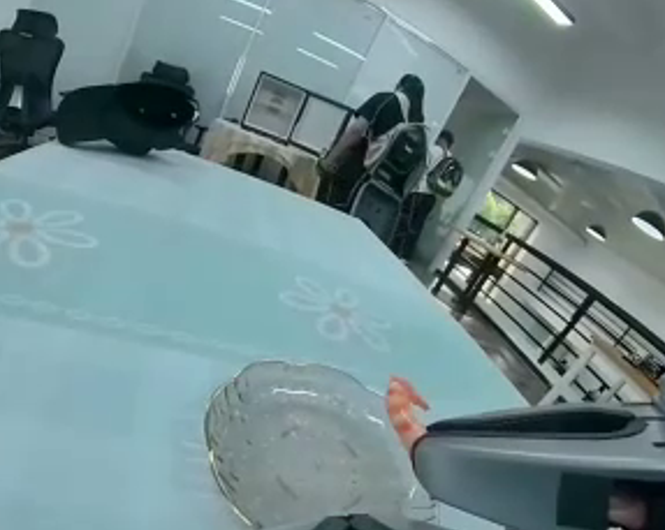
<question>Work out how far the plate at (276,445) is from the camera's viewpoint.</question>
<answer>7.4 inches, roughly.</answer>
<question>Pick the nearer of the surface at (103,285) and the surface at (508,98).</question>
<answer>The surface at (103,285) is nearer the lens.</answer>
<question>Depth check: is the surface at (214,188) in front of the surface at (290,93) from the camera's point of view?</question>
<answer>Yep.</answer>
<question>Please report the distance between the lens and the surface at (652,410).</question>
<answer>Looks like 4.0 inches.</answer>
<question>Say the depth of the surface at (142,227).</question>
<answer>About 16.2 inches.</answer>
<question>Find the depth of the surface at (290,42).</question>
<answer>127.2 inches.</answer>
